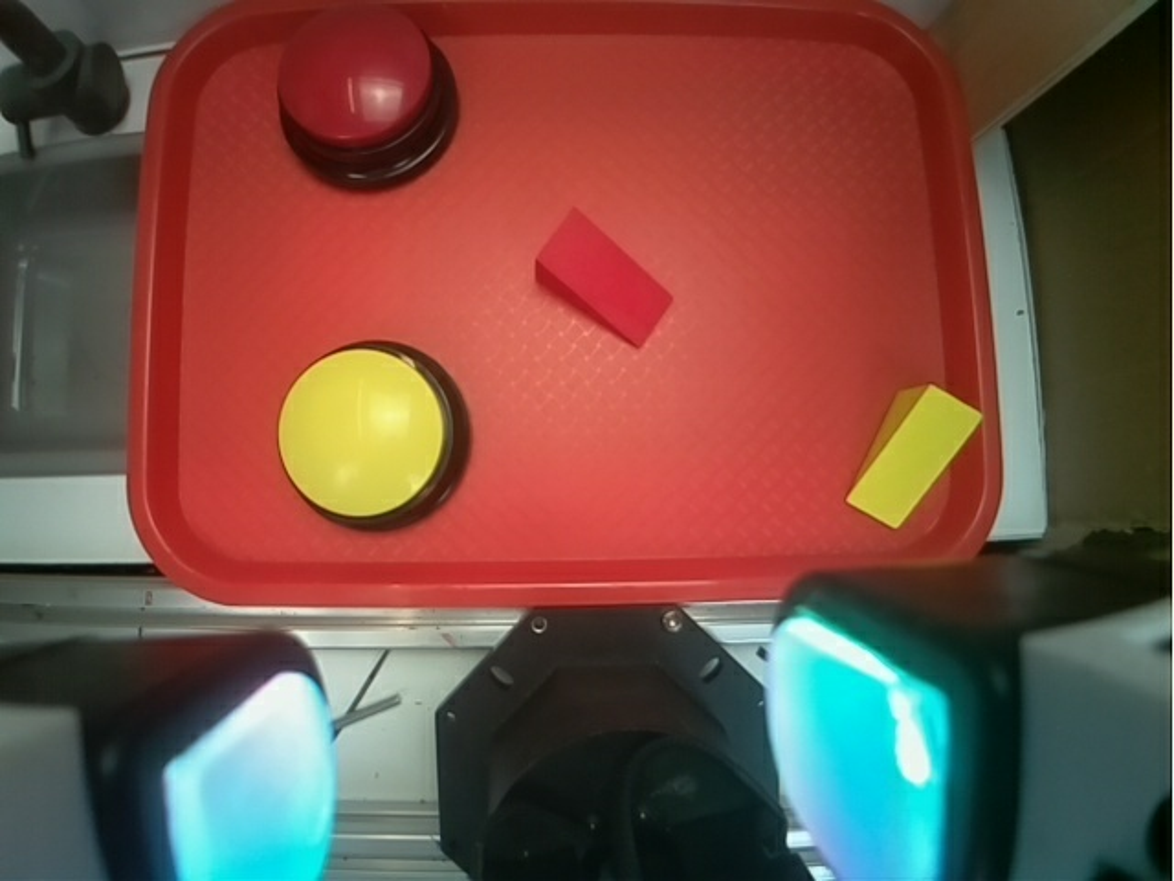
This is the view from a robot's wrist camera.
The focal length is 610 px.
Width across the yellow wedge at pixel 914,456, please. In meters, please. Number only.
0.035
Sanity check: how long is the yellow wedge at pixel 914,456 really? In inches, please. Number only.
2.6
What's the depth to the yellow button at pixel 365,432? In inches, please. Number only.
9.9
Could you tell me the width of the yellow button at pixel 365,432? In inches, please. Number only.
2.8
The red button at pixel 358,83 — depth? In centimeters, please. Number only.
25.5
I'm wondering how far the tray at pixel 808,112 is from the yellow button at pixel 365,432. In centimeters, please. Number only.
26.5
